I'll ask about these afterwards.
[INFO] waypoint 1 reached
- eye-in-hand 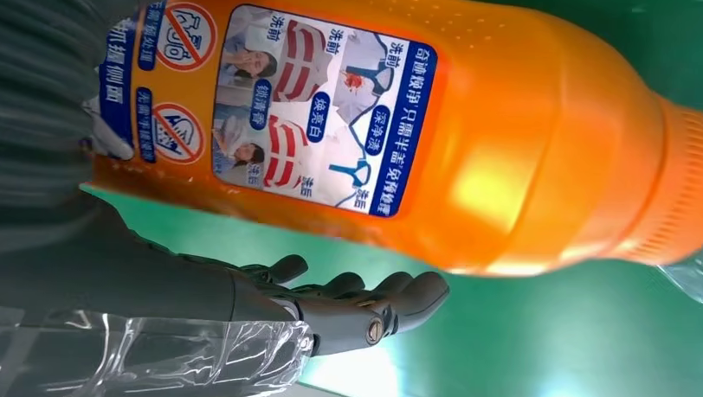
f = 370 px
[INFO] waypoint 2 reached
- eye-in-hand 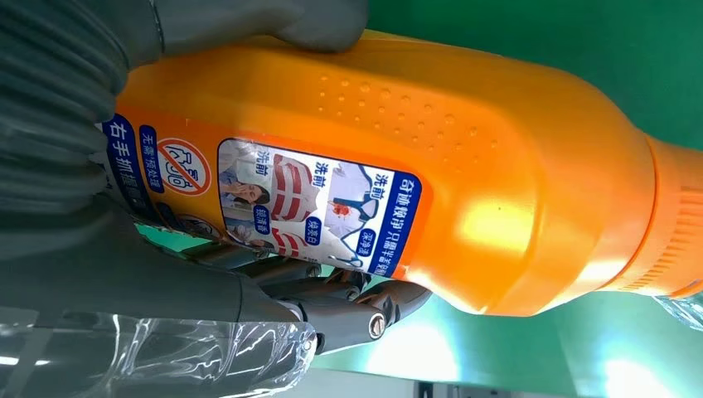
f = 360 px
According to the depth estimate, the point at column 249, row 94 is 123 millimetres from the camera.
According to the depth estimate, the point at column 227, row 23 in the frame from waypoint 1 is 125 millimetres from the camera.
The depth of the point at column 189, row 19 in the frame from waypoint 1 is 124 millimetres.
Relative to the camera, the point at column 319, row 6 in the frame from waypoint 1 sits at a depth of 125 millimetres.
